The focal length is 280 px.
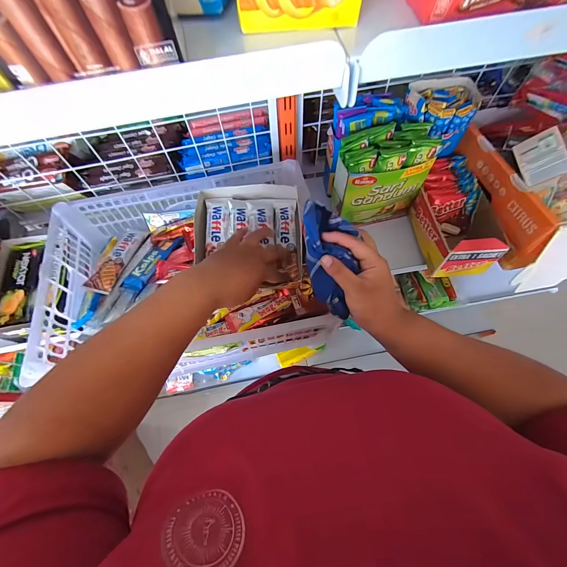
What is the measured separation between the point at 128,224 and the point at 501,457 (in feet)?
2.05

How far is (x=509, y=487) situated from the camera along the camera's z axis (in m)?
0.17

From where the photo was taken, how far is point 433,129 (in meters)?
0.51

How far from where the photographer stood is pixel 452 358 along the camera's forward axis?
315 millimetres

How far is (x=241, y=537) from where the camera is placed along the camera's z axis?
6.47 inches

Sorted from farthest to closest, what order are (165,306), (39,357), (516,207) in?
(516,207) → (39,357) → (165,306)

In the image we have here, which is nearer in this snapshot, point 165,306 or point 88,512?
point 88,512

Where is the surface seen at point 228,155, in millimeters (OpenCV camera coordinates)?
(-120, -279, 605)

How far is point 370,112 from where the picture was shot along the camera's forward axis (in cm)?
48.7

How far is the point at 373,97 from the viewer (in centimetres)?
50.8

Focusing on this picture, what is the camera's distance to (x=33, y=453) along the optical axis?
0.21m

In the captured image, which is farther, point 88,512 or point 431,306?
point 431,306

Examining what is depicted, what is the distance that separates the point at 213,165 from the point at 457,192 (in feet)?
1.66

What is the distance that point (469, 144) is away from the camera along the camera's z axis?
547 millimetres

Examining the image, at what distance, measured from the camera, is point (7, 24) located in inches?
5.96

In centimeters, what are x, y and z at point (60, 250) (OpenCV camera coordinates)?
(-37.6, -5.5, 47.1)

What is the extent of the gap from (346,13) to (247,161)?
445mm

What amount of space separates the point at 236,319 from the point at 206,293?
13.4 cm

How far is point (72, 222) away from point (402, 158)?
1.928ft

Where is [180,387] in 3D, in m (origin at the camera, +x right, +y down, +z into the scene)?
(-0.394, 0.400, 1.070)

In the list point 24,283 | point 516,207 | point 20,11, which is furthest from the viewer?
point 24,283

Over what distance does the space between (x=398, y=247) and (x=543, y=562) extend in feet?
3.53

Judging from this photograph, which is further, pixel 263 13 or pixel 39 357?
pixel 39 357
